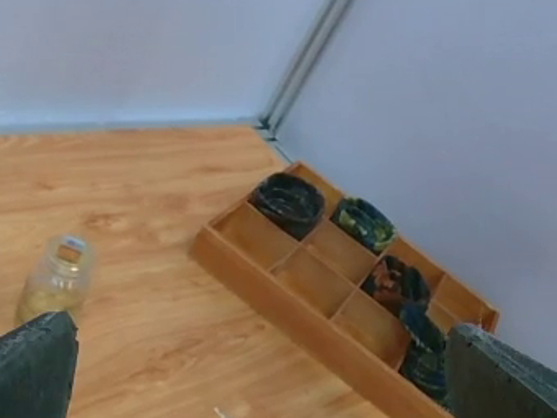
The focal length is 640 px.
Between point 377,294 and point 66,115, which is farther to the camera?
point 66,115

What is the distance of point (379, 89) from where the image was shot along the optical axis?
97.4 centimetres

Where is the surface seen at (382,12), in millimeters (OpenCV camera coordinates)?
(151, -286, 956)

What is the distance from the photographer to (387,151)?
0.977 m

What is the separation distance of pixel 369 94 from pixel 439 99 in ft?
0.378

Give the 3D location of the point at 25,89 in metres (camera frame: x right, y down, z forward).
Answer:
(-0.295, -0.139, 0.744)

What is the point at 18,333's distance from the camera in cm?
12.3

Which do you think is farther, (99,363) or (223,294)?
(223,294)

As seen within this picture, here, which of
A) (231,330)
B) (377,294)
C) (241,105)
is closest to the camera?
(231,330)

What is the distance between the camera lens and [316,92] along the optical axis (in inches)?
41.34

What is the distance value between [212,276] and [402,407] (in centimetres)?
24.9

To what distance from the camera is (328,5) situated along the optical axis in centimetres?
99.3

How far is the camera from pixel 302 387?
654 millimetres

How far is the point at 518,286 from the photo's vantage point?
87.0cm

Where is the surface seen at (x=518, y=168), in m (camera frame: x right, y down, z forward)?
(0.315, -0.053, 0.855)

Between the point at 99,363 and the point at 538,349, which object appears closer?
the point at 99,363

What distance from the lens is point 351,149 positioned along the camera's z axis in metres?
1.019

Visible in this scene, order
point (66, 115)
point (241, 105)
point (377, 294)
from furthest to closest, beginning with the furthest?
point (241, 105)
point (66, 115)
point (377, 294)

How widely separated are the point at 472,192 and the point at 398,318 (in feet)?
0.878

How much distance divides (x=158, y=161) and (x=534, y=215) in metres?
0.497

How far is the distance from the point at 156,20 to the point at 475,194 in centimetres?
48.3

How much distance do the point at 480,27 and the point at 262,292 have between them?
18.45 inches

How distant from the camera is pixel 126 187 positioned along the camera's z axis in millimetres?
761
